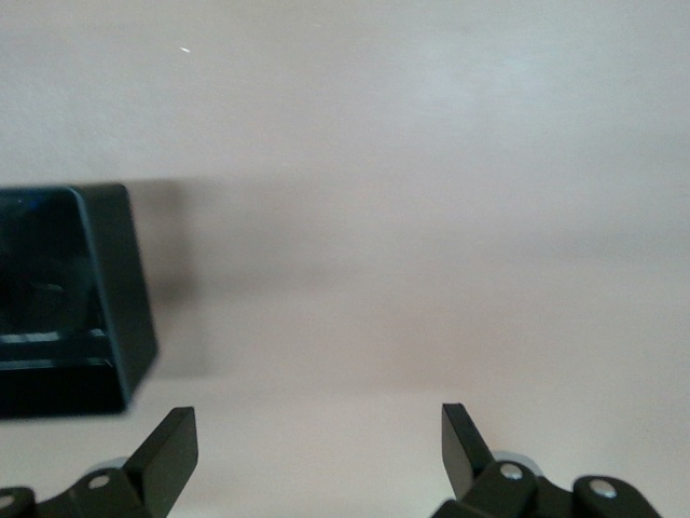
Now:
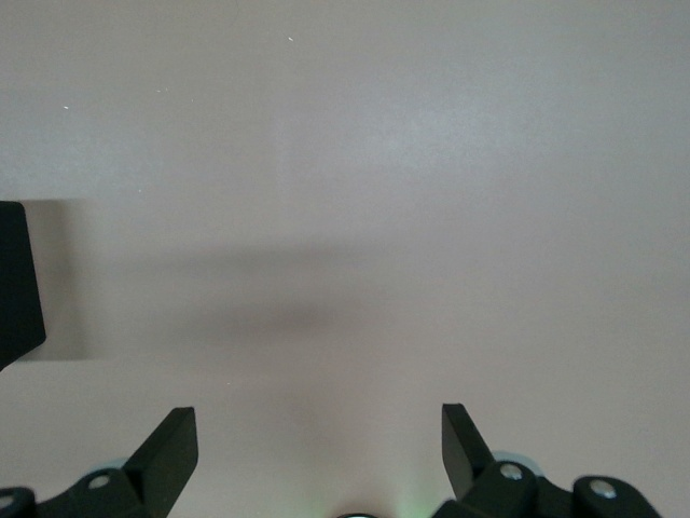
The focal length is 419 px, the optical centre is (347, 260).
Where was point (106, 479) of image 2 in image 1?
on the gripper
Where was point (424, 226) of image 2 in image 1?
[646, 203]
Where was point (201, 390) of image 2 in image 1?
[351, 402]
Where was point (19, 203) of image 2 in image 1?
[121, 183]
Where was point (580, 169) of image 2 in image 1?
out of view
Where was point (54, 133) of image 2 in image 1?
[166, 86]
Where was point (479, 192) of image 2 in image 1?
out of view
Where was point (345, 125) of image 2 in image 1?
[565, 74]
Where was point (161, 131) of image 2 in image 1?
[316, 82]
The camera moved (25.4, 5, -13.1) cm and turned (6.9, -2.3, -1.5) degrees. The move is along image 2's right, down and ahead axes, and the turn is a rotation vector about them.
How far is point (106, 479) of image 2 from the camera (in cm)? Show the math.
Same point in image 1: it moves with the camera, so can't triangulate
Depth ~ 10.4 cm
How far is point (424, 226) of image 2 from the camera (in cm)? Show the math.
Same point in image 1: (646, 203)
Lens distortion: small
Corrected for the turn = (646, 203) rotated by (-6.9, 2.3, 1.5) degrees = (670, 261)
Parallax in x = 670 - 424 = 246 px
Pixels from centre = 670 - 347 = 323 px
Depth = (focal length * move right - pixels from centre * move ahead) / parallax = (419 * 25.4 - 323 * (-13.1)) / 246 = (10642.6 - (-4231.3)) / 246 = 14873.9 / 246 = 60.5 cm
